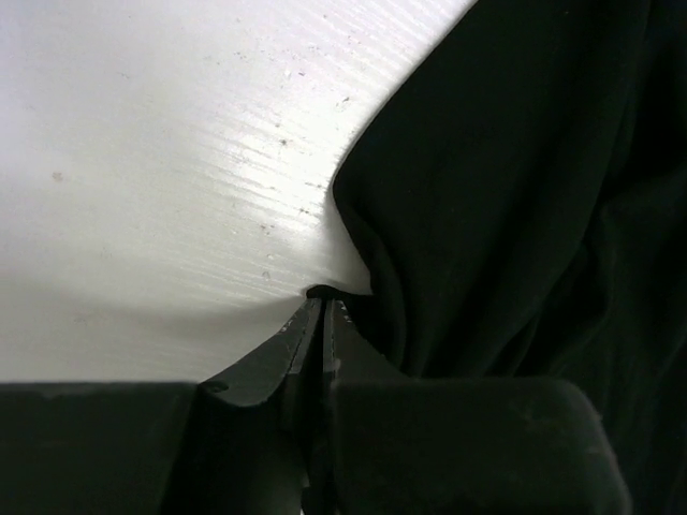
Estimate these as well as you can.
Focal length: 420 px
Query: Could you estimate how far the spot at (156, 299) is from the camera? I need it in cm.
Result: 13.1 centimetres
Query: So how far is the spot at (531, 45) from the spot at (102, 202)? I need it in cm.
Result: 17.7 centimetres
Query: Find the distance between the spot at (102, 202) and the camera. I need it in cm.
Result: 12.2 centimetres
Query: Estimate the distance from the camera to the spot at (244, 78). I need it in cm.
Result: 13.4 centimetres
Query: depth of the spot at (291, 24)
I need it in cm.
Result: 13.7 centimetres
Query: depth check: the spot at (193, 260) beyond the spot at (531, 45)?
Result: no
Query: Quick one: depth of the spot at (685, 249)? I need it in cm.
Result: 22.3 centimetres
